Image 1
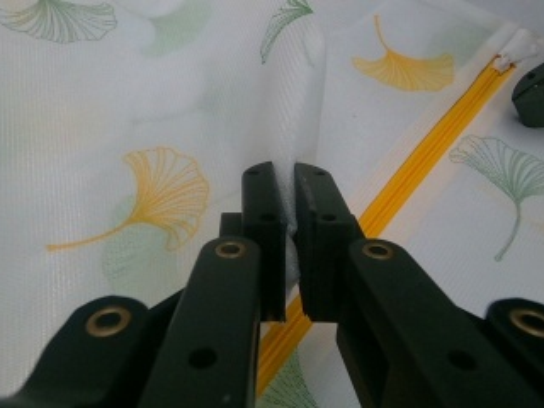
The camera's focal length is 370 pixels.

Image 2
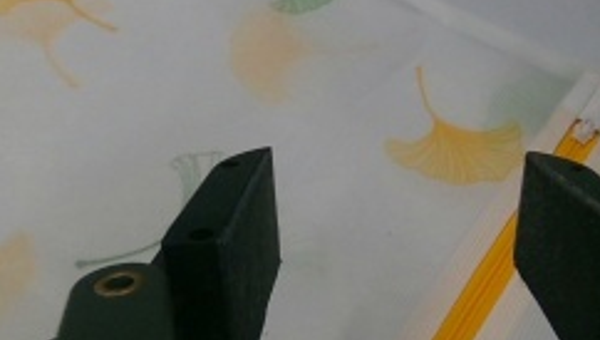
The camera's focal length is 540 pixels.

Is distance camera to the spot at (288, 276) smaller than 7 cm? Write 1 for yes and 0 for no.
0
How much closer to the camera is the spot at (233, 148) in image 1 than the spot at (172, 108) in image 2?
5.4 cm
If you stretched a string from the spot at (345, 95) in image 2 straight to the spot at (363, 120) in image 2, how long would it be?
Around 1.4 cm
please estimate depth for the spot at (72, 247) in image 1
Around 13.0 cm
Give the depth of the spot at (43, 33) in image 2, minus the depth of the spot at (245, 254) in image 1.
16.1 cm
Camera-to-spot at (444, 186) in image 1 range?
Around 15.6 cm
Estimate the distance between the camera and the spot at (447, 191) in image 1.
Around 15.5 cm
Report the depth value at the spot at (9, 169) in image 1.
Around 14.6 cm
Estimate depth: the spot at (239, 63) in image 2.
Around 22.4 cm
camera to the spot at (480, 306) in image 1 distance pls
Around 13.3 cm
